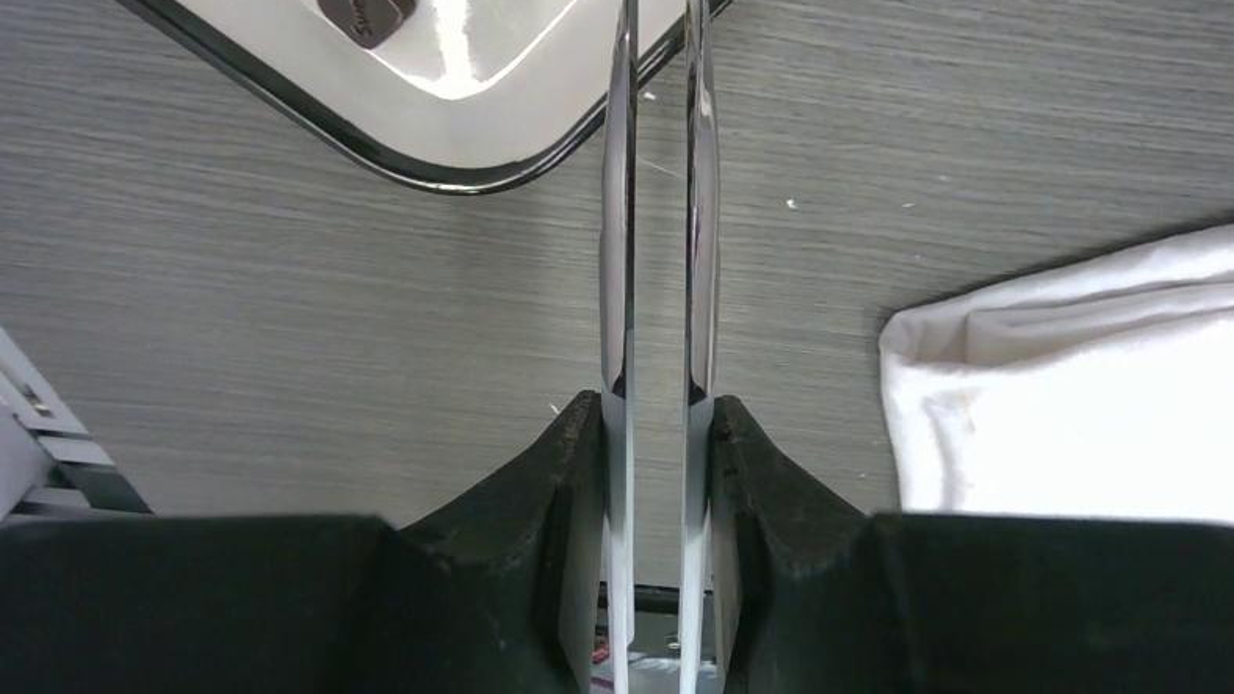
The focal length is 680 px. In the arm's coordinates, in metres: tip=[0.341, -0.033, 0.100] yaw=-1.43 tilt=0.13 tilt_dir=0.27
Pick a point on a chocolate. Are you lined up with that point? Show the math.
Chocolate: pixel (367, 3)
Going straight down, the gripper lands at: (660, 194)
Gap right in the picture ≈ -0.071 m
Gap up in the picture ≈ 0.061 m
Picture right, in the arm's axes = (cos(yaw), sin(yaw)) = (cos(-1.43), sin(-1.43)) = (0.140, -0.990)
Picture up, in the arm's axes = (-sin(yaw), cos(yaw)) = (0.990, 0.140)
Move = gap right × picture right + gap up × picture up = -0.071 × (0.140, -0.990) + 0.061 × (0.990, 0.140) = (0.050, 0.079) m
Goal = tip + move = (0.341, -0.033) + (0.050, 0.079) = (0.391, 0.046) m
Length of the move = √(0.050² + 0.079²) = 0.093 m
Lined up (within 0.02 m)? 0.093 ≥ 0.02, so no
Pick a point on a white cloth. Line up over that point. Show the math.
White cloth: pixel (1104, 389)
Going straight down, the gripper lands at: (660, 194)
Gap right in the picture ≈ 0.154 m
Gap up in the picture ≈ -0.061 m
Picture right, in the arm's axes = (cos(yaw), sin(yaw)) = (cos(-1.43), sin(-1.43)) = (0.140, -0.990)
Picture up, in the arm's axes = (-sin(yaw), cos(yaw)) = (0.990, 0.140)
Move = gap right × picture right + gap up × picture up = 0.154 × (0.140, -0.990) + (-0.061) × (0.990, 0.140) = (-0.039, -0.161) m
Goal = tip + move = (0.341, -0.033) + (-0.039, -0.161) = (0.302, -0.194) m
Length of the move = √((-0.039)² + (-0.161)²) = 0.166 m
Lined up already (within 0.02 m)? 0.166 ≥ 0.02, so no
